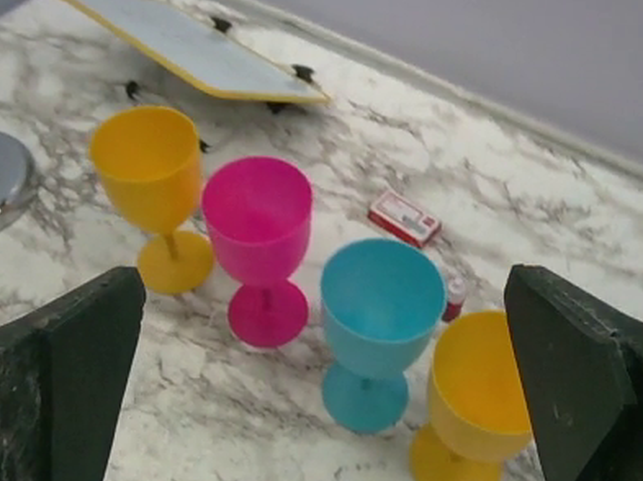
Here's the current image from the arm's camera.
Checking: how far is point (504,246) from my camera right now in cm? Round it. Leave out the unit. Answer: 66
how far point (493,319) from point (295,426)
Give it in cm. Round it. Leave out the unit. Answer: 21
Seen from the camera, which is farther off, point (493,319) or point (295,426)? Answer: point (295,426)
